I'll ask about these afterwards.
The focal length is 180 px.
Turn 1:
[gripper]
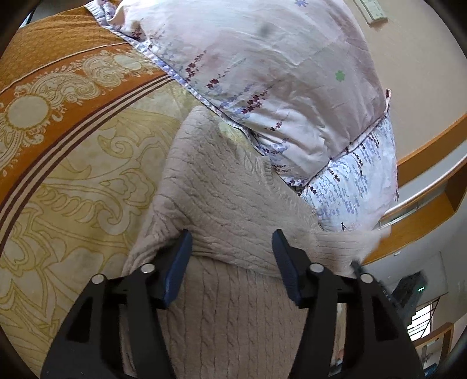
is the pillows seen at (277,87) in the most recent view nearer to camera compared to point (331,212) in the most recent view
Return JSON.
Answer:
{"estimate": true}
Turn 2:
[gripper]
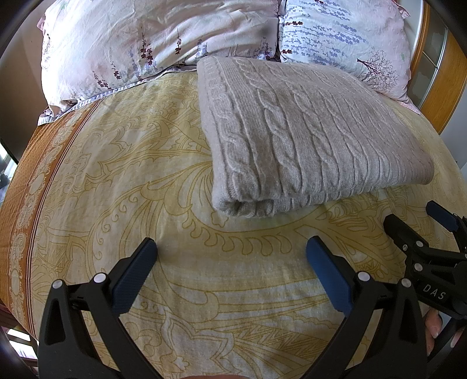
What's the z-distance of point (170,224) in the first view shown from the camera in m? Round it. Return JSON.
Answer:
{"estimate_m": 0.10}
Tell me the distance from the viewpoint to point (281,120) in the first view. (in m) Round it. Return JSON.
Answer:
{"estimate_m": 0.27}
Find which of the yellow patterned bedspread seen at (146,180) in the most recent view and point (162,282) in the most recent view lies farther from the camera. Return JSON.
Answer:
{"estimate": "yellow patterned bedspread seen at (146,180) in the most recent view"}
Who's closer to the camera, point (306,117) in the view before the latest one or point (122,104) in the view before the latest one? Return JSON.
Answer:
{"estimate": "point (122,104) in the view before the latest one"}
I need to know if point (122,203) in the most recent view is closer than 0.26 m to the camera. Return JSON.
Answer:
{"estimate": true}
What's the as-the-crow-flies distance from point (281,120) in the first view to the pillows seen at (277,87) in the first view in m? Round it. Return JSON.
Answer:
{"estimate_m": 0.06}
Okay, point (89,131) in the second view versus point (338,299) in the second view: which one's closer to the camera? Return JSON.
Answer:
{"estimate": "point (338,299) in the second view"}
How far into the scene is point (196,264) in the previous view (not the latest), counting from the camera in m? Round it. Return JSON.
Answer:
{"estimate_m": 0.12}
